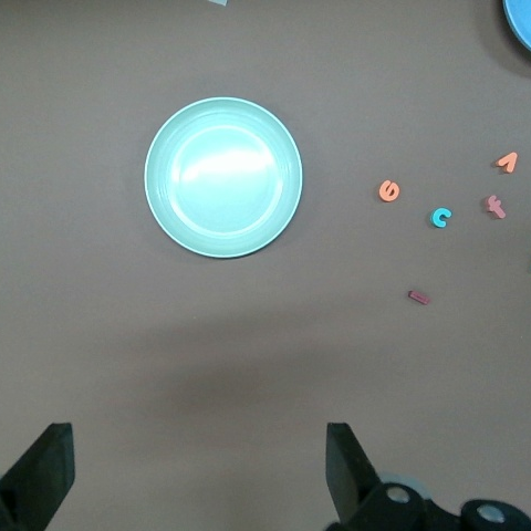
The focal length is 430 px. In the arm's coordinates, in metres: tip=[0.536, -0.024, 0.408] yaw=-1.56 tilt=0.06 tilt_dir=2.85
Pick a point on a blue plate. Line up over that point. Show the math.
Blue plate: pixel (222, 160)
Going straight down, the gripper lands at: (225, 272)
Offset right in the image: about 0.000 m
Offset up in the image: about 0.146 m
Image right, in the arm's axes = (cos(yaw), sin(yaw)) = (cos(-1.56), sin(-1.56)) = (0.011, -1.000)
Image up, in the arm's axes = (-sin(yaw), cos(yaw)) = (1.000, 0.011)
Move = offset right * image right + offset up * image up = 0.000 * (0.011, -1.000) + 0.146 * (1.000, 0.011) = (0.146, 0.002) m
Goal = tip + move = (0.536, -0.024) + (0.146, 0.002) = (0.682, -0.022) m
Length of the move = sqrt(0.146^2 + 0.002^2) = 0.146 m
Already lined up (within 0.02 m)? 0.146 >= 0.02, so no
